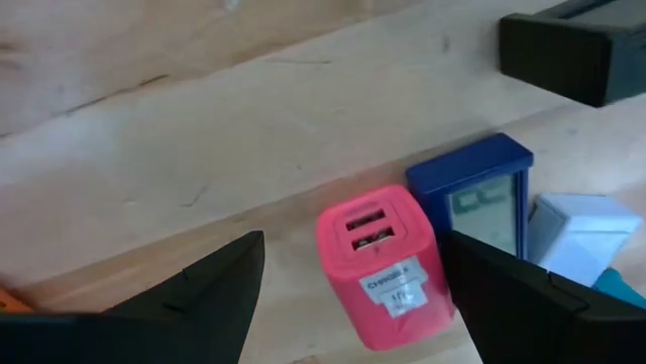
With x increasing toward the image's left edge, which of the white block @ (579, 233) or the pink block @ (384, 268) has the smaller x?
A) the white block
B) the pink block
A) the white block

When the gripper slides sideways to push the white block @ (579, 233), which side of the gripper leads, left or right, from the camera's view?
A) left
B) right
B) right

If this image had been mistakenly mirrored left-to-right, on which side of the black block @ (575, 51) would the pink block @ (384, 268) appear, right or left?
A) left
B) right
B) right

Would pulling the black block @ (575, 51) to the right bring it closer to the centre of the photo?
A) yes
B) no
B) no

